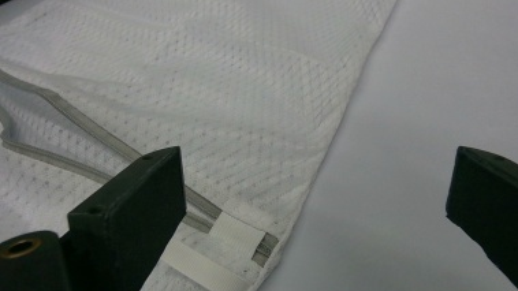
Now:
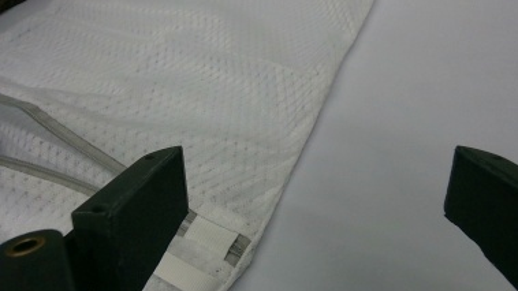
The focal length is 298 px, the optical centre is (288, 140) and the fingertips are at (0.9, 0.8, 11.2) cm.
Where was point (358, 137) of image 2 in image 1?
[387, 134]
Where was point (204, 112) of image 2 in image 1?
[226, 104]
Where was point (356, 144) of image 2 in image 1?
[385, 141]
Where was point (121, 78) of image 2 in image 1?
[140, 66]
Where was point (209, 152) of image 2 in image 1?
[234, 145]
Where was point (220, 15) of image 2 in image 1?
[241, 2]
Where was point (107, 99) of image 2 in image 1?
[126, 87]
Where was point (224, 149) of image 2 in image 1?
[249, 143]
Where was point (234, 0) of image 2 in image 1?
out of view
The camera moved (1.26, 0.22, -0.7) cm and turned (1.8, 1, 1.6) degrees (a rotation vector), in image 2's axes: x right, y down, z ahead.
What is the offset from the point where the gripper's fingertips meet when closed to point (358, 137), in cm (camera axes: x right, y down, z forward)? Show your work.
Match in image 1: (387, 134)
Lens distortion: small
With the camera's turn undone = (387, 134) rotated by (-1.8, -1, -1.6) degrees = (381, 141)
Disparity in x = 381 - 358 = 23 px
Pixels from centre = 381 - 288 = 93 px
Depth = (focal length * move right - pixels from centre * move ahead) / disparity = (298 * 1.26 - 93 * (-0.7)) / 23 = (375.48 - (-65.1)) / 23 = 440.58 / 23 = 19.2 cm
Right of the camera = (x - centre x) * depth / focal length = (358 - 288) * 19.2 / 298 = 4.5 cm
Down from the camera = (y - centre y) * depth / focal length = (137 - 140) * 19.2 / 298 = -0.2 cm
Offset = (right, down, depth) - fingertips = (4.5, -0.2, 19.2) - (0.9, 0.8, 11.2) = (3.6, -1.0, 8.0) cm
Between the fingers? no
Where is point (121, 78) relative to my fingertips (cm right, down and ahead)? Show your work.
Match in image 1: (140, 66)
Lens distortion: small
With the camera's turn undone = (140, 66) rotated by (-1.8, -1, -1.6) degrees = (133, 79)
Disparity in x = 133 - 121 = 12 px
Pixels from centre = 133 - 288 = -155 px
Depth = (focal length * move right - pixels from centre * move ahead) / disparity = (298 * 1.26 - (-155) * (-0.7)) / 12 = (375.48 - 108.5) / 12 = 266.98 / 12 = 22.2 cm
Right of the camera = (x - centre x) * depth / focal length = (121 - 288) * 22.2 / 298 = -12.4 cm
Down from the camera = (y - centre y) * depth / focal length = (78 - 140) * 22.2 / 298 = -4.6 cm
Offset = (right, down, depth) - fingertips = (-12.4, -4.6, 22.2) - (0.9, 0.8, 11.2) = (-13.3, -5.4, 11.0) cm
Between the fingers? no
